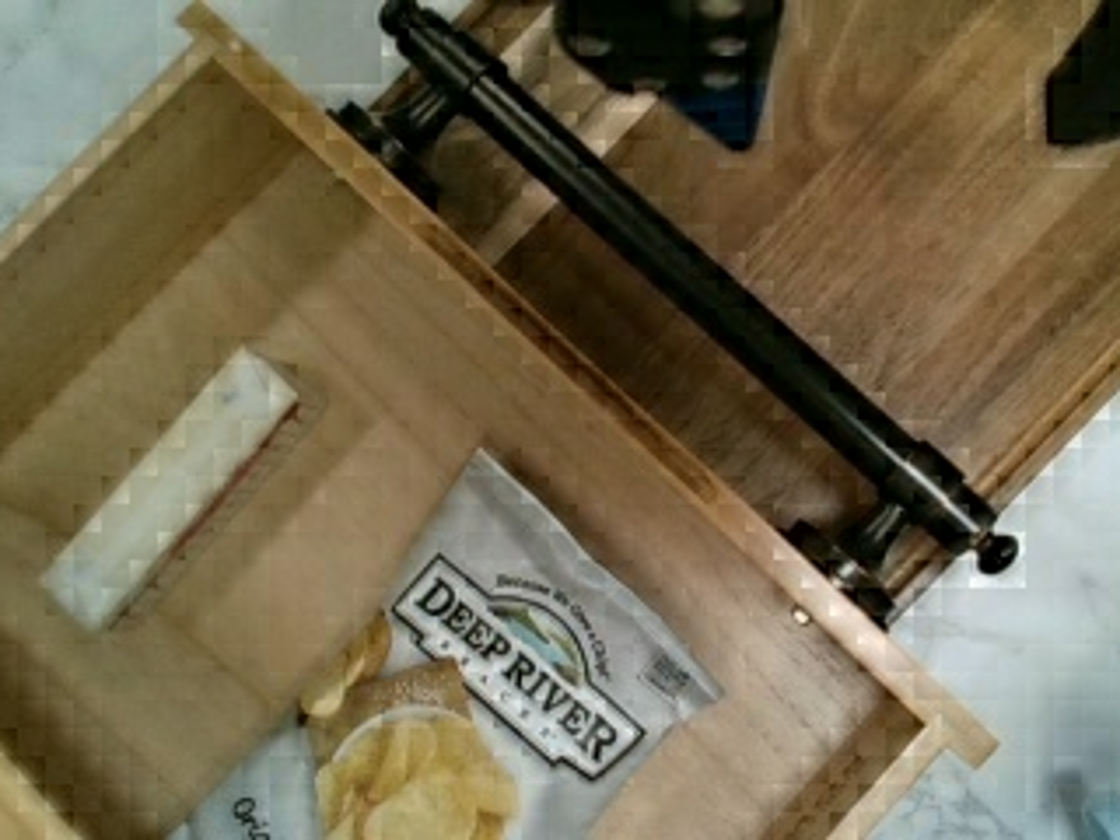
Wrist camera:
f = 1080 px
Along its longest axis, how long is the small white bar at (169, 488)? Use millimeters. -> About 112 mm, I think.
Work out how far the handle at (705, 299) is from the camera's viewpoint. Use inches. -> Approximately 15 in.
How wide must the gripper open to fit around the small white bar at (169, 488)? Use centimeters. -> About 3 cm.
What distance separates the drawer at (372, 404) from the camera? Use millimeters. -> The depth is 437 mm.
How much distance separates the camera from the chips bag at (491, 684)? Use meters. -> About 0.39 m from the camera.
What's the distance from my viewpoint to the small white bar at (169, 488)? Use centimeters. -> Maybe 40 cm.
